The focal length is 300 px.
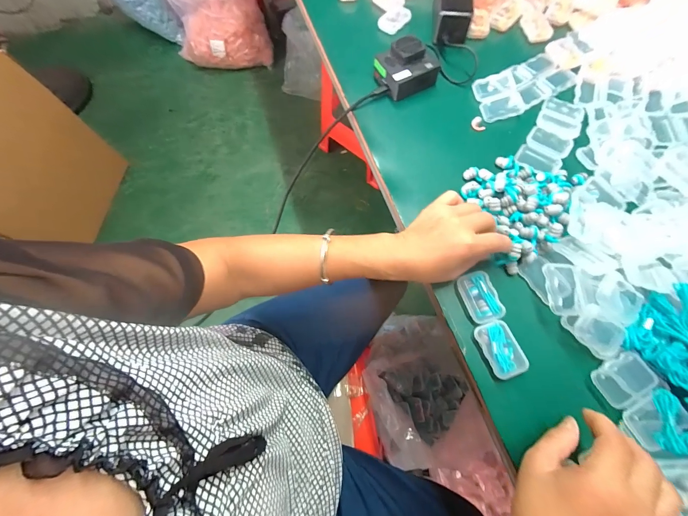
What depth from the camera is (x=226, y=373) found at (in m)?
0.290

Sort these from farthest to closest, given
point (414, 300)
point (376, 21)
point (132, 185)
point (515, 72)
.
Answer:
point (132, 185)
point (414, 300)
point (376, 21)
point (515, 72)

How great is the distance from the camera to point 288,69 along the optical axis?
1468mm

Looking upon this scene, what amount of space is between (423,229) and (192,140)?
1.453 m

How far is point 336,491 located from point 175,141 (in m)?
1.560

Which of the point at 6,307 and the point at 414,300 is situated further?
the point at 414,300

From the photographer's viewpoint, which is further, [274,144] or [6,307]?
[274,144]

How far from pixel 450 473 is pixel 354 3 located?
3.560 feet

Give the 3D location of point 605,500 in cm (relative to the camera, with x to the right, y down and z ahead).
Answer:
(17.9, 16.7, 20.5)

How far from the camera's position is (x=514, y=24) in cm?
49.7

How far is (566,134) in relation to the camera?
412 millimetres

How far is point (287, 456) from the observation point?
319mm

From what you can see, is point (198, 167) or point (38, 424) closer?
point (38, 424)

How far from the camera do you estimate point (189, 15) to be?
144.7 centimetres

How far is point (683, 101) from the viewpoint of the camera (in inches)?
17.12

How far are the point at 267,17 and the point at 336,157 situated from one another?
3.403ft

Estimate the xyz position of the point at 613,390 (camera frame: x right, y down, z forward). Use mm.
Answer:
(266, 131, 295)

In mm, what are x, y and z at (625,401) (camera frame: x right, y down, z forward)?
(274, 139, 290)

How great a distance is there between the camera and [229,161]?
1.380 metres

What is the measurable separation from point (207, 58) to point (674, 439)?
1.970m

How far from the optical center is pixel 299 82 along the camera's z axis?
147.8cm

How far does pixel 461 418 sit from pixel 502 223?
70.2cm

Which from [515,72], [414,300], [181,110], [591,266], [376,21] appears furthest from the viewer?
[181,110]
